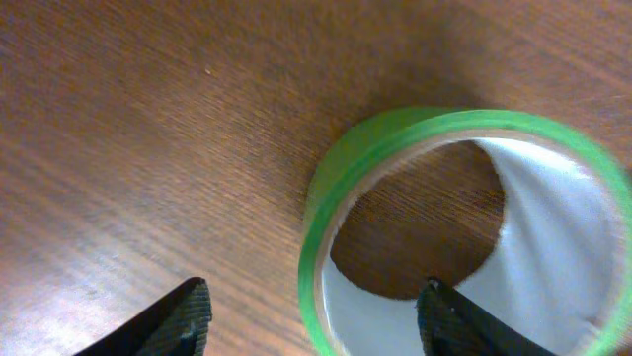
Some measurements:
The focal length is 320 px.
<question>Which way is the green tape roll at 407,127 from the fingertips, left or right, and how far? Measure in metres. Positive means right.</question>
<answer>0.022</answer>
